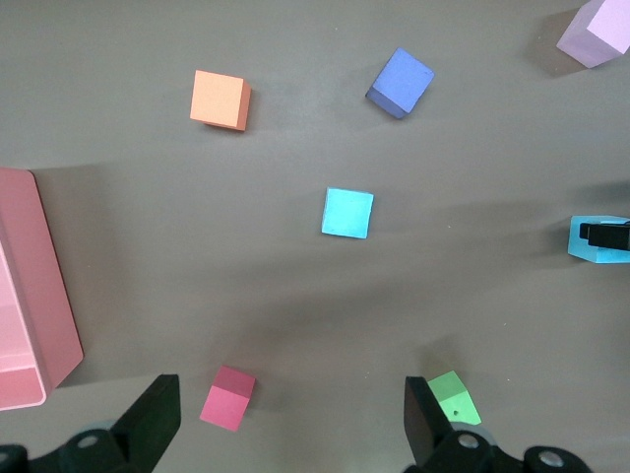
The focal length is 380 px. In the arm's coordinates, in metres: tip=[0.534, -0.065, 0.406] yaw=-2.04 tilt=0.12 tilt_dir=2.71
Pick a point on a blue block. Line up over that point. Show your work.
Blue block: at (348, 207)
Where the gripper would land: (309, 225)
Error right in the picture ~ 0.053 m
Error up in the picture ~ 0.032 m
Picture right, in the arm's axes = (cos(yaw), sin(yaw)) = (cos(-2.04), sin(-2.04)) = (-0.452, -0.892)
Picture up, in the arm's axes = (-sin(yaw), cos(yaw)) = (0.892, -0.452)
Move = error right * picture right + error up * picture up = 0.053 * (-0.452, -0.892) + 0.032 * (0.892, -0.452) = (0.005, -0.062) m
Target = tip + move = (0.534, -0.065) + (0.005, -0.062) = (0.539, -0.127) m
Distance to move = sqrt(0.005**2 + (-0.062)**2) = 0.062 m
Lined up already (within 0.02 m)? 0.062 >= 0.02, so no
